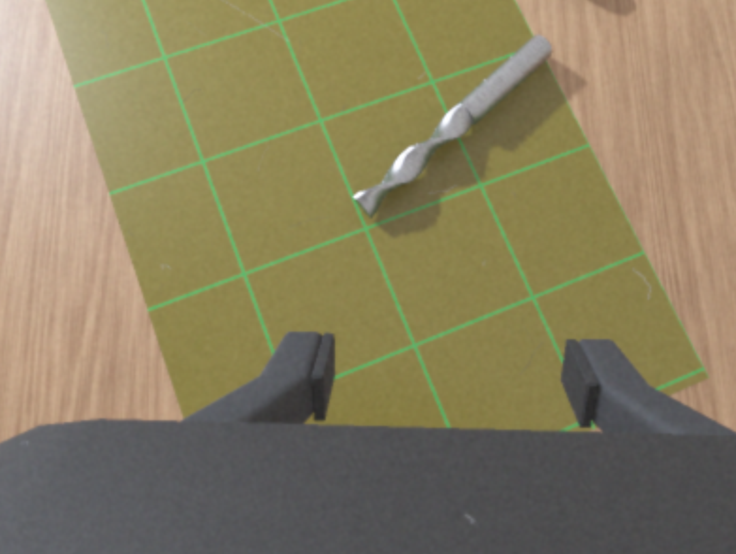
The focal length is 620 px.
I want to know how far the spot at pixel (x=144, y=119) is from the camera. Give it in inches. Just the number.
12.0
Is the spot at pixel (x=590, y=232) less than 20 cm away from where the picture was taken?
No
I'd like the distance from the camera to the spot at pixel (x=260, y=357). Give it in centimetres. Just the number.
27.5
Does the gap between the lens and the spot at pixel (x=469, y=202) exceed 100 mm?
Yes
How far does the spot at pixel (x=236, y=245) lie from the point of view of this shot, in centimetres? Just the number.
28.8
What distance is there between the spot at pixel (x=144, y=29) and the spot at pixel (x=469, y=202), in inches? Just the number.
7.2
